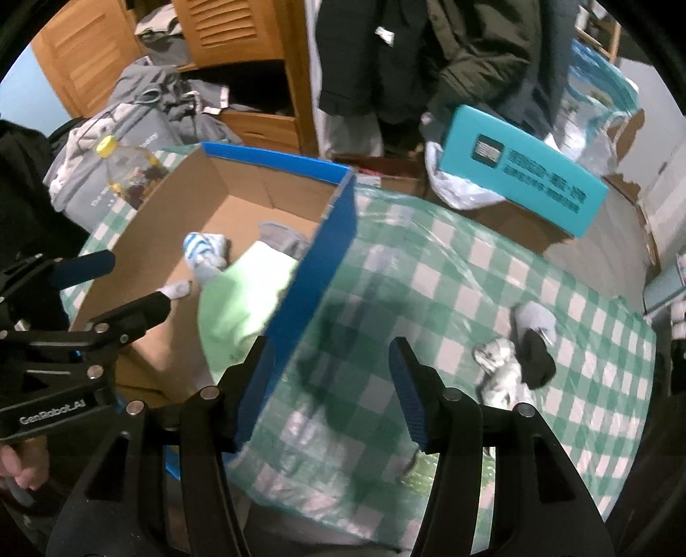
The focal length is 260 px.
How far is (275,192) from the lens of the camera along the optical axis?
324 millimetres

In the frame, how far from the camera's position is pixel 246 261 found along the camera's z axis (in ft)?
0.891

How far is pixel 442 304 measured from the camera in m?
0.284

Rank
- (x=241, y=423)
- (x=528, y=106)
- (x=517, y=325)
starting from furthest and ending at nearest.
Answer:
(x=528, y=106), (x=517, y=325), (x=241, y=423)

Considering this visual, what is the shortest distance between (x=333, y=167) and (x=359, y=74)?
337 mm

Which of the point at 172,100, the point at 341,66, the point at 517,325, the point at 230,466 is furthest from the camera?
the point at 172,100

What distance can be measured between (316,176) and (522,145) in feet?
1.189

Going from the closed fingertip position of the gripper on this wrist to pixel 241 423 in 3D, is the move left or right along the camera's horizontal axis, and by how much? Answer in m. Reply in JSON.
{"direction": "left", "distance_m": 0.029}

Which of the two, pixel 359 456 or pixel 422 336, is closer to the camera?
pixel 359 456

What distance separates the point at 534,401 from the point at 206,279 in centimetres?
43.1

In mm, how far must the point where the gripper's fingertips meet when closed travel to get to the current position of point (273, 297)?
128

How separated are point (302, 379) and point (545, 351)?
26.0 centimetres

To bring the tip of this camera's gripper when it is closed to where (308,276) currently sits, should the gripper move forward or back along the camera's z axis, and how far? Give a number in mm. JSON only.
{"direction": "forward", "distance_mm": 93}

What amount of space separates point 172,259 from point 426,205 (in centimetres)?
35.8

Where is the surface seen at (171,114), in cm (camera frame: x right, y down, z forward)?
(-55.3, -56.2, 65.8)

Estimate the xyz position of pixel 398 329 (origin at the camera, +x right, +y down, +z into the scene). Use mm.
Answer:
(70, 56, 272)

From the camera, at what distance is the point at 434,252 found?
30.4cm

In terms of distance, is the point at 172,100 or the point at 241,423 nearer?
the point at 241,423

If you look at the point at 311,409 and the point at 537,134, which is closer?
the point at 311,409

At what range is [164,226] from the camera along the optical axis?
29.5cm

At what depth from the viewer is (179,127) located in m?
0.687

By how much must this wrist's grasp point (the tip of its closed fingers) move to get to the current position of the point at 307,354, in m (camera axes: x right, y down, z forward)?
(-0.027, 0.044, 0.140)

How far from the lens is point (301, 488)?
202 millimetres

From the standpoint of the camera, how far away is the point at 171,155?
1.473 ft

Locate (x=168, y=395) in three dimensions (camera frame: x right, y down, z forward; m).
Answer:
(-0.204, 0.148, 0.260)

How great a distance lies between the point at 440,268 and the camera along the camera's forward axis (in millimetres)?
298

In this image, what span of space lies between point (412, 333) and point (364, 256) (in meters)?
0.105
